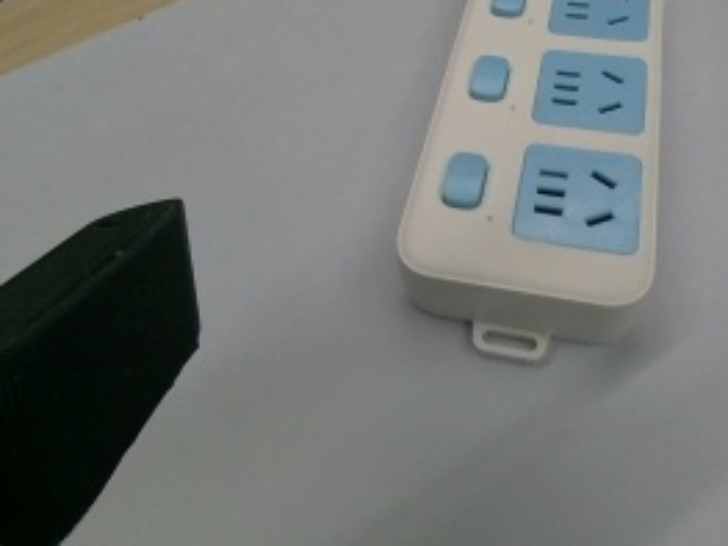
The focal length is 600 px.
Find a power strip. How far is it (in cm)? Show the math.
Location: (527, 234)
Endpoints: (428, 139), (657, 148)
Size in pixels = √((657 − 428)² + (148 − 139)²) = 229 px
Physical size ≈ 6.9 cm
Depth = focal length × physical size ÷ size in pixels = 600 × 6.9 ÷ 229 = 18.1 cm
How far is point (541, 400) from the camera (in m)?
0.169
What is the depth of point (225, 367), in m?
0.181
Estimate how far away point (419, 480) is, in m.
0.160
